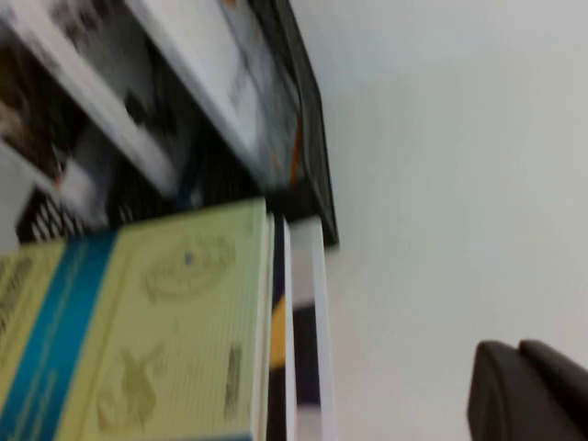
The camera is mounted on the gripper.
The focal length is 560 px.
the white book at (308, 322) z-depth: 14.8 in
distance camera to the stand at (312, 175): 16.5 in
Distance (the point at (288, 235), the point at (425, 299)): 4.5 in
